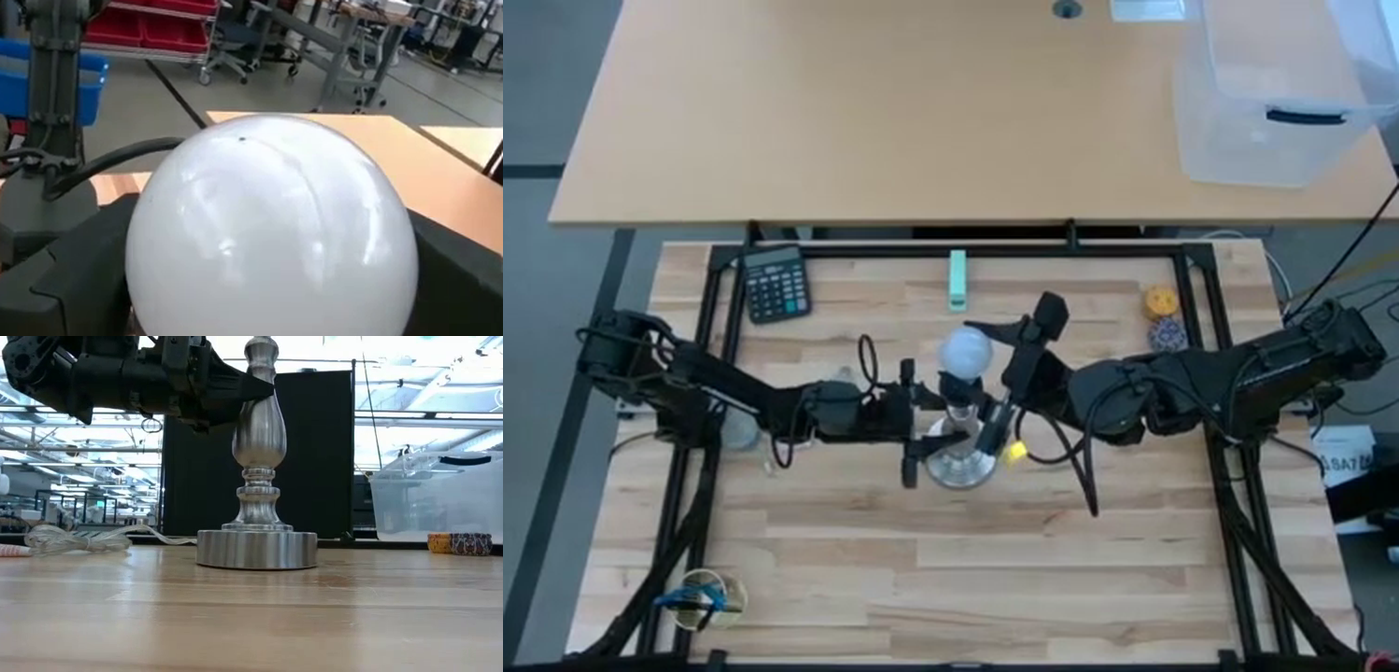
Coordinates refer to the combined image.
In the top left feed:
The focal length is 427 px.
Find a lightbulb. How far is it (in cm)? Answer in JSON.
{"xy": [269, 250], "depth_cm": 7.1}
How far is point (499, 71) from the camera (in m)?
5.482
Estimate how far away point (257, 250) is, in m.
0.071
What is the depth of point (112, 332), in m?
0.080
